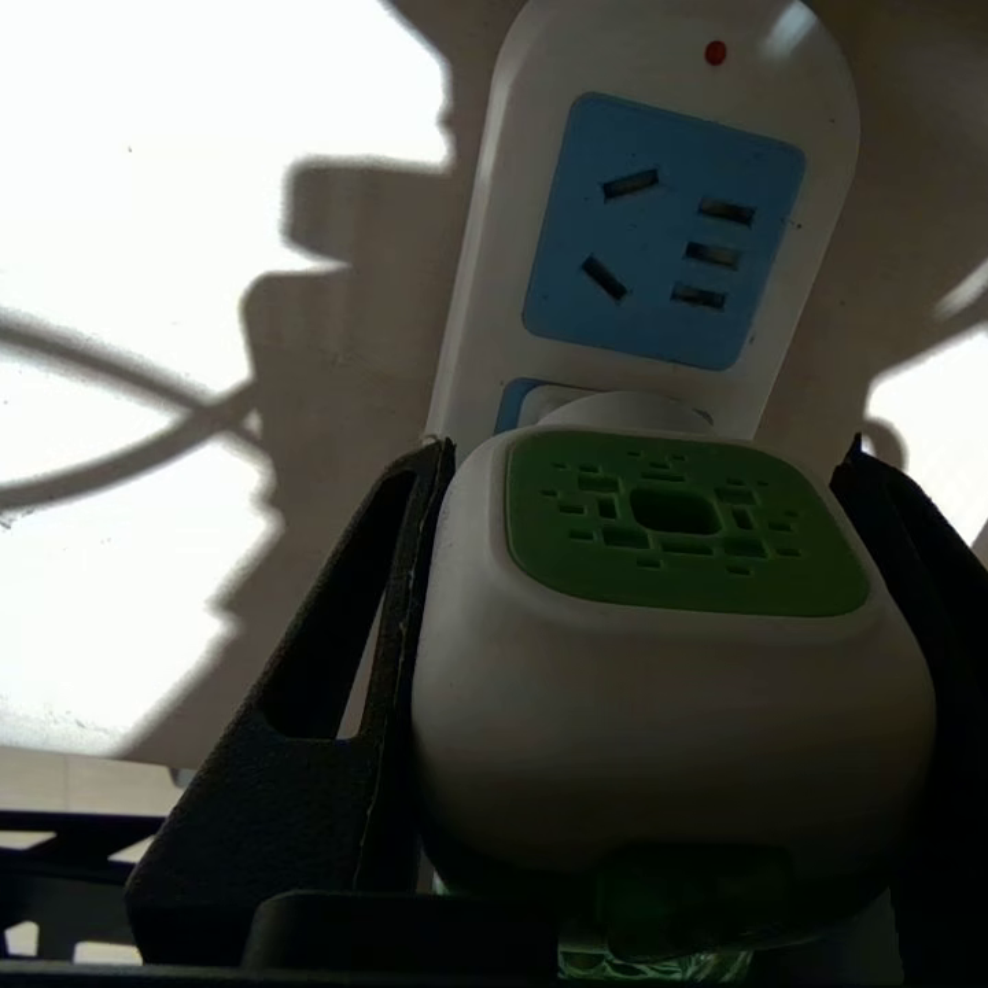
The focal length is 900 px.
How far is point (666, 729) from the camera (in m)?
0.07
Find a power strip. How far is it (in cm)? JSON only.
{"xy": [671, 118], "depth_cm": 11.3}
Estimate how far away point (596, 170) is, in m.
0.12
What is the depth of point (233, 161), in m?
0.15
